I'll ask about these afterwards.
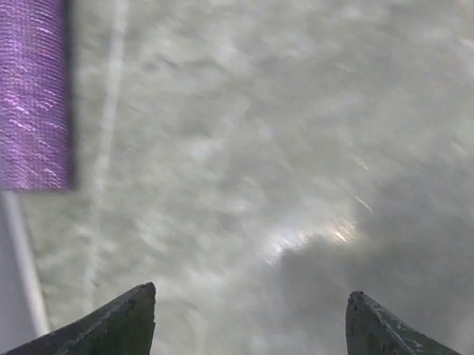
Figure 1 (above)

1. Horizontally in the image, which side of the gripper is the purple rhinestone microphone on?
Left
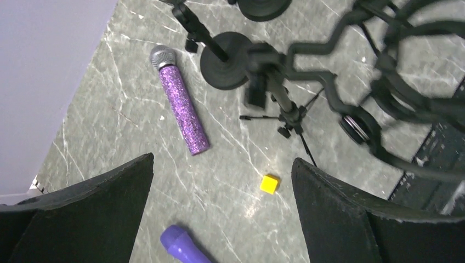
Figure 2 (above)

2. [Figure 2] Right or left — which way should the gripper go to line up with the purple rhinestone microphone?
Left
